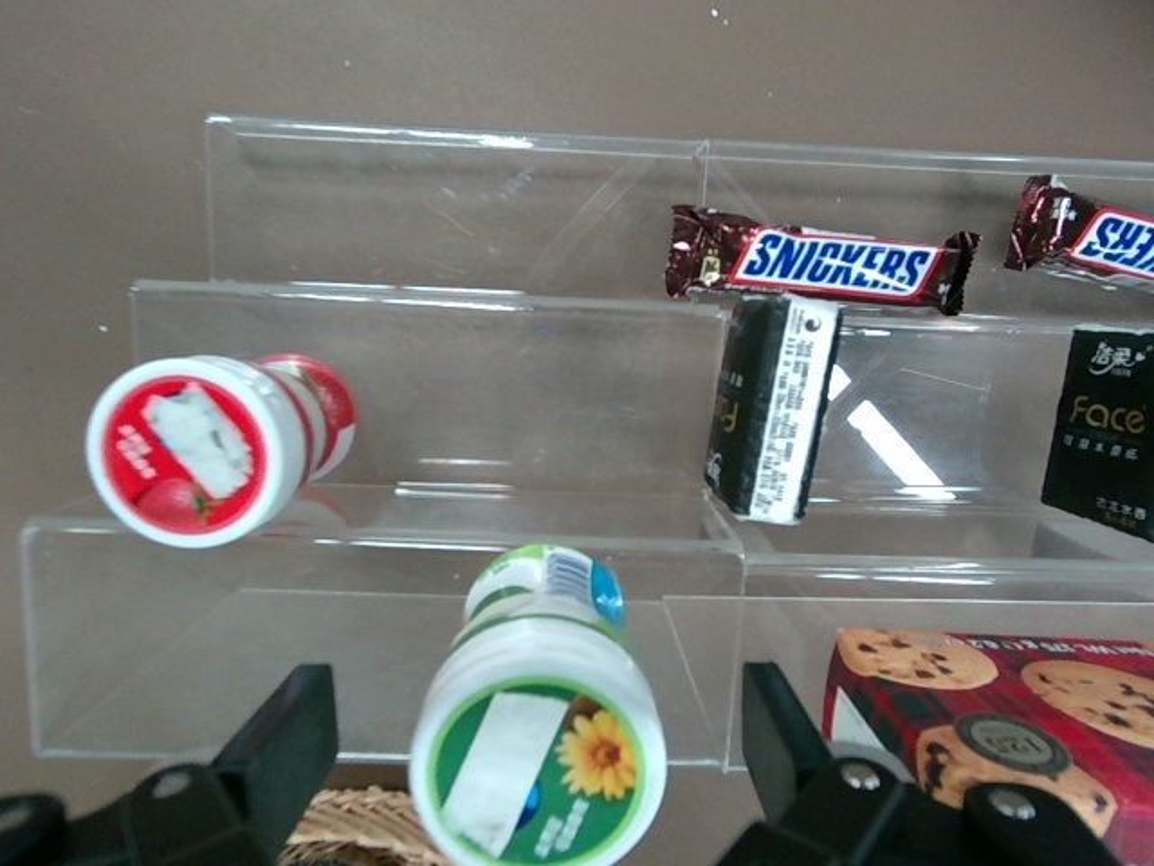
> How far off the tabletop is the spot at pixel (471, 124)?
0 millimeters.
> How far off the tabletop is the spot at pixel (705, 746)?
145 millimeters.
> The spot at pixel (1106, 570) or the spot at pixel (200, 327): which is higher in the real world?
The spot at pixel (1106, 570).
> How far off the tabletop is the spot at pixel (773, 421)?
138 millimeters.
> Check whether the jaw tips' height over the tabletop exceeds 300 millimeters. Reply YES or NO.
NO.
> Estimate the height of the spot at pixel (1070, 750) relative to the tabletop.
216 millimeters.
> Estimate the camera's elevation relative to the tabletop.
366 millimeters.
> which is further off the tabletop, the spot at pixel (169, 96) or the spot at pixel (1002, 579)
The spot at pixel (1002, 579).
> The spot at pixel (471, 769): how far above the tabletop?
232 millimeters.
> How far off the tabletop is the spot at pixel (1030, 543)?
94 millimeters.
